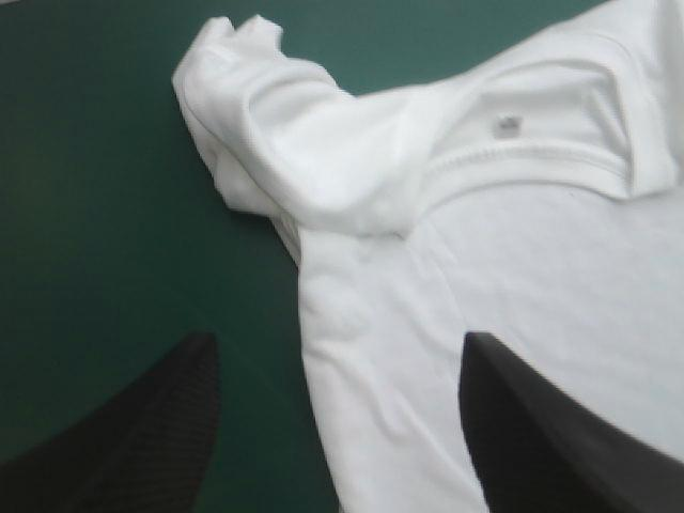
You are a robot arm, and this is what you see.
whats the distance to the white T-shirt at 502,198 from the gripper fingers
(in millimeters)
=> About 216 mm straight-line.
